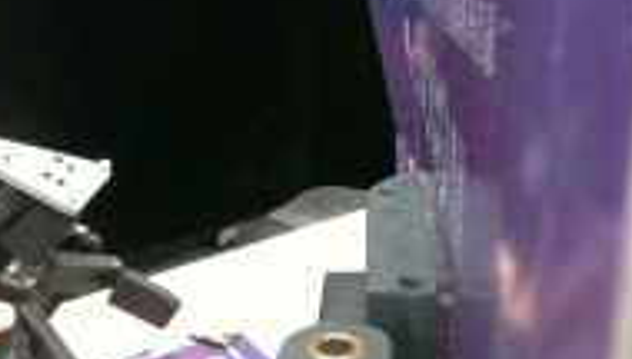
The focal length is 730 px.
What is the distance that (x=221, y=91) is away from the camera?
1.668m

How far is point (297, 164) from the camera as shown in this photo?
1883 millimetres

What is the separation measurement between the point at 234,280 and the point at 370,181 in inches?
51.73

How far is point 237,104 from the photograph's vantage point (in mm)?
1707

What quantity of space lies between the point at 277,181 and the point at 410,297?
179.1 cm

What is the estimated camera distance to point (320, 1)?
171.7 cm

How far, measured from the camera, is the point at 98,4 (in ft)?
4.696

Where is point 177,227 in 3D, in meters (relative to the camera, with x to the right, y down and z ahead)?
(-0.319, 0.114, 1.754)

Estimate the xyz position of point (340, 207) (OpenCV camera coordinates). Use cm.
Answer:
(7.3, 7.6, 196.2)

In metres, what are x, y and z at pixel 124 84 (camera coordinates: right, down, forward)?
(-0.384, -0.193, 1.527)

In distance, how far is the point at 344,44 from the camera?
178.1cm

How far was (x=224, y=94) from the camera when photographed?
1.677 metres

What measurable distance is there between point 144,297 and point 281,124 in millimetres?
1367

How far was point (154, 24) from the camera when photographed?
151.3 centimetres

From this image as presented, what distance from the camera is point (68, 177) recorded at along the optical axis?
375 mm

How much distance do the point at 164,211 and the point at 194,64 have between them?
0.349 m
